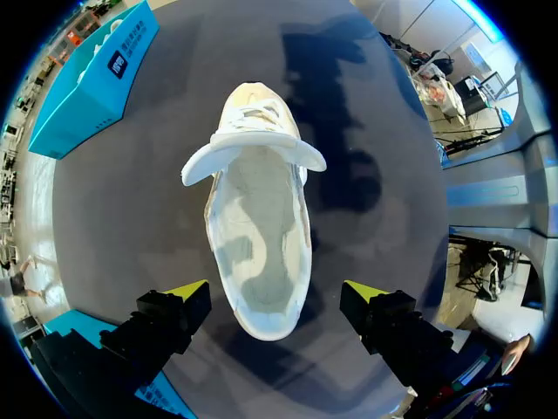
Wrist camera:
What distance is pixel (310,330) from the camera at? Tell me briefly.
Pixel (310,330) has a depth from the camera of 0.243 metres.

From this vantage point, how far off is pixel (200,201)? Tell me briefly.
The image puts pixel (200,201) at a depth of 0.235 metres.

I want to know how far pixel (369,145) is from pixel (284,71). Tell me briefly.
The straight-line distance between pixel (369,145) and pixel (284,71) is 0.191 metres.

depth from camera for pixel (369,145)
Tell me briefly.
Pixel (369,145) is at a depth of 0.255 metres.

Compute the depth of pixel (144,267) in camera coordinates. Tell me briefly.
The scene depth at pixel (144,267) is 0.226 metres.

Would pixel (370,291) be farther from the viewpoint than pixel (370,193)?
no

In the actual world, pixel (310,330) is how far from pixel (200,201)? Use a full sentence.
In the real scene, pixel (310,330) and pixel (200,201) are separated by 0.253 metres, point to point.

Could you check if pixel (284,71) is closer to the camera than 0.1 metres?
no

